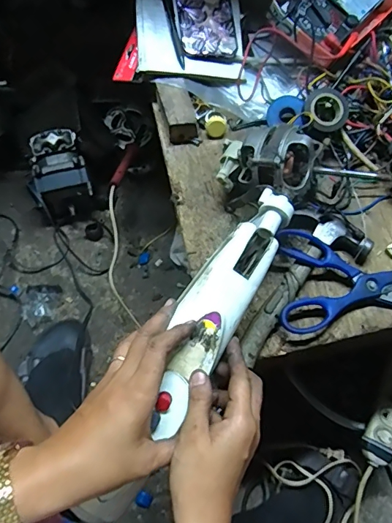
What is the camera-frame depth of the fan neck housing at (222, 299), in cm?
42.6
